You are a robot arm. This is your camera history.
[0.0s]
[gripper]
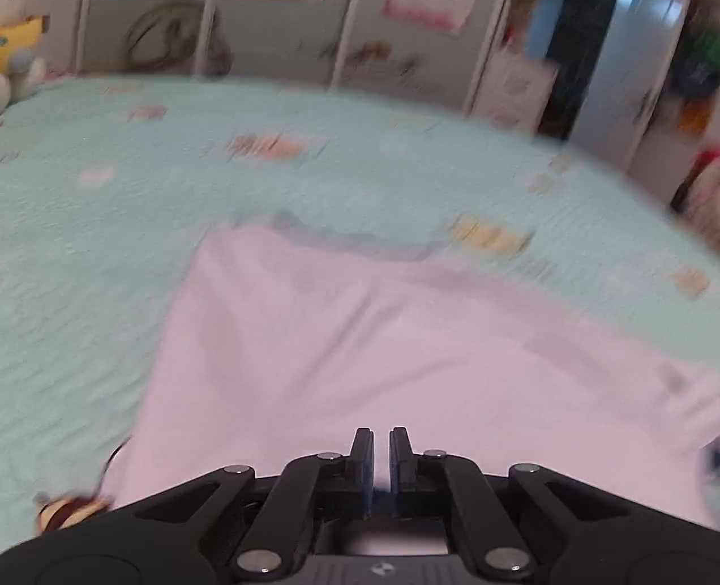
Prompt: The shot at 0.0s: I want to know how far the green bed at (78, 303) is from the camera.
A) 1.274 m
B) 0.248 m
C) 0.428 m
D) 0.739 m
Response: B

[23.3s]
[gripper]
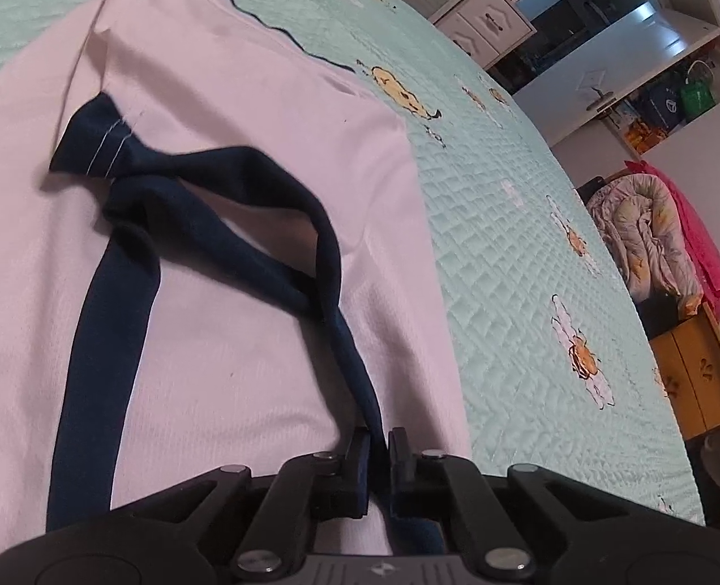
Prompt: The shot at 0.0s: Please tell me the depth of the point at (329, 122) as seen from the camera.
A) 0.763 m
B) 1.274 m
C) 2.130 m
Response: A

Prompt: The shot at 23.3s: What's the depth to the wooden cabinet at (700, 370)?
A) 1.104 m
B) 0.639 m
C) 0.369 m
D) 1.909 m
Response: A

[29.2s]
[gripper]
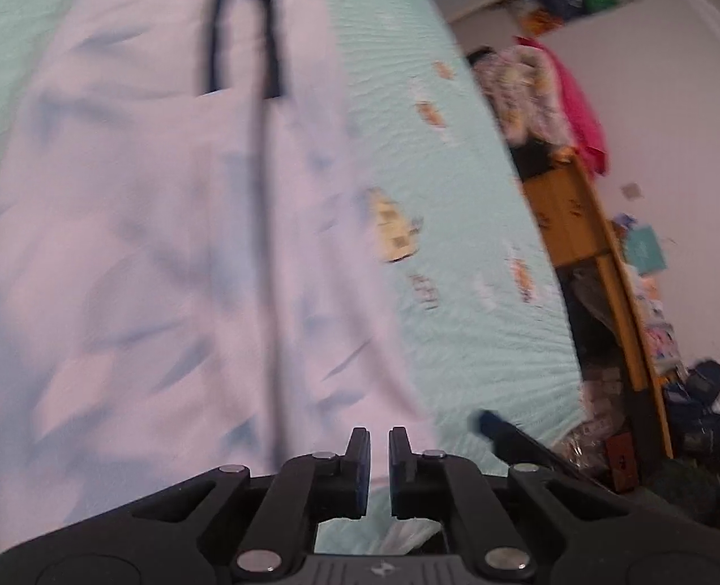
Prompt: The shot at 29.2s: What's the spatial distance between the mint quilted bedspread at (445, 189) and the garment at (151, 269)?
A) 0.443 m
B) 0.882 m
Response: A

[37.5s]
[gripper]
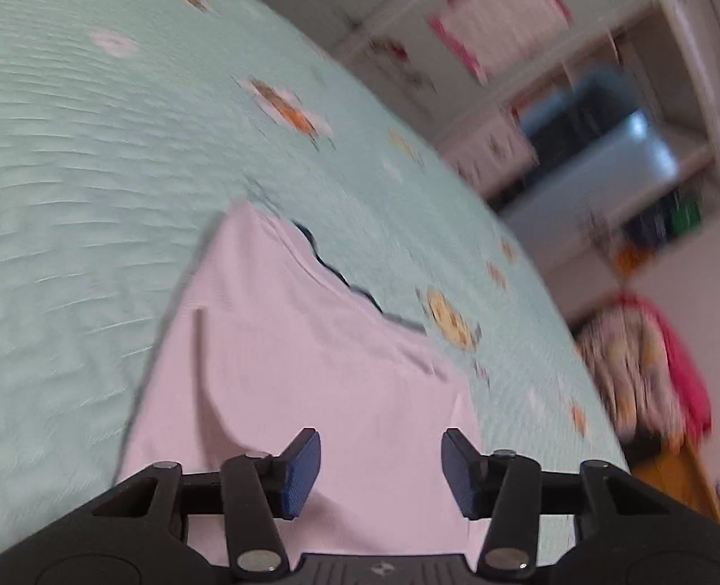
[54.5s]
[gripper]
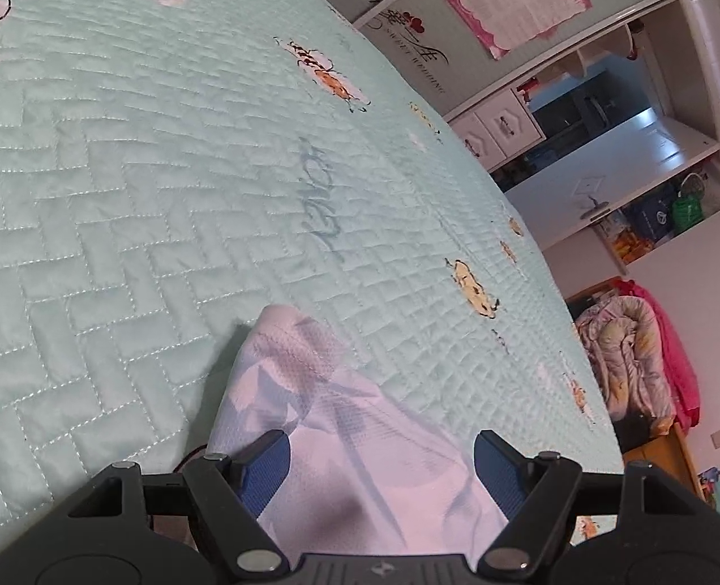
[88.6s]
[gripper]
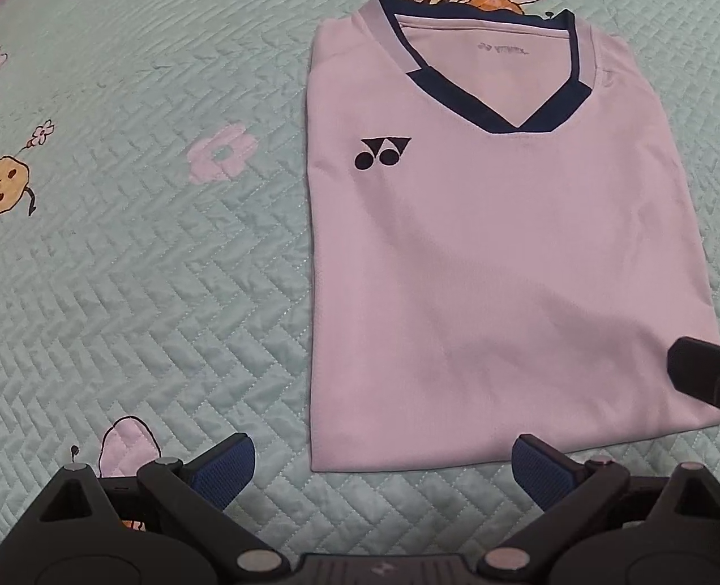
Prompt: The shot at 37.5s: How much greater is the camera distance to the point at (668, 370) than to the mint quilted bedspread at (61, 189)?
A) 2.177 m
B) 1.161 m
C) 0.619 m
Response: B

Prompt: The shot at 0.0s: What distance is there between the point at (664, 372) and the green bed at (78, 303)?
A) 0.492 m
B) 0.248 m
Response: A

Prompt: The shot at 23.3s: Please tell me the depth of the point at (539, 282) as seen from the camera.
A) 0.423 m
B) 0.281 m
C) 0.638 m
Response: A

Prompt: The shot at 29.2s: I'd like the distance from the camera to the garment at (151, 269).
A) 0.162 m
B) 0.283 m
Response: A

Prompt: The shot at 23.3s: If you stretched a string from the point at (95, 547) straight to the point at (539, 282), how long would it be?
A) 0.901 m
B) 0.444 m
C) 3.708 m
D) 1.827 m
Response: B

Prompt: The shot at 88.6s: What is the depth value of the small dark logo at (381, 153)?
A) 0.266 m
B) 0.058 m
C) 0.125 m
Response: A

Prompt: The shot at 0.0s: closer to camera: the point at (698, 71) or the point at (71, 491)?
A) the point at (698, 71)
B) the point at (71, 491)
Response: B

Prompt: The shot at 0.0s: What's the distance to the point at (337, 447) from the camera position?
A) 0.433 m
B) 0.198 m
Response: B

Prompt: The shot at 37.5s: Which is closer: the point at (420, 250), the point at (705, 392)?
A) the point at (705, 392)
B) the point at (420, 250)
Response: B

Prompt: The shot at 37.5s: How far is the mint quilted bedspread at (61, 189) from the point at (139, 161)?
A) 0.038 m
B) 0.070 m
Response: B

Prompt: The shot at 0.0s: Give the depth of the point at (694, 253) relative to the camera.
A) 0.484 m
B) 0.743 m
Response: B

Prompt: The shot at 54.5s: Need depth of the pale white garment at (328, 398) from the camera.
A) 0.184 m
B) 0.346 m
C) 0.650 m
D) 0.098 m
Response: A

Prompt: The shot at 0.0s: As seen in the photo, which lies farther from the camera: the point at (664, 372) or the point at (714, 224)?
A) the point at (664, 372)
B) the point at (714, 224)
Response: B

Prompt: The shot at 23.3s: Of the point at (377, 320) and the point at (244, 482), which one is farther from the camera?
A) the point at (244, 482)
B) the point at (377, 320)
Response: B

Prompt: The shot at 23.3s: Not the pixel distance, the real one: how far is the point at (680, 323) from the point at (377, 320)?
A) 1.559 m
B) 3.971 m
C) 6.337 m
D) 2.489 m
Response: A

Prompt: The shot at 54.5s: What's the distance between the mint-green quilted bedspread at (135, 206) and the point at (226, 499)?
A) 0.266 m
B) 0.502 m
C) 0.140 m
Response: C

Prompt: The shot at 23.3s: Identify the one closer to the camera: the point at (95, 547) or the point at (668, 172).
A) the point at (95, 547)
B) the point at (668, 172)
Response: A

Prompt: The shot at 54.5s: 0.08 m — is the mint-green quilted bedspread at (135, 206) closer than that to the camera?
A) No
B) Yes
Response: A

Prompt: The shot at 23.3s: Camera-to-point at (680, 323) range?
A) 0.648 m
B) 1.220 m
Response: B

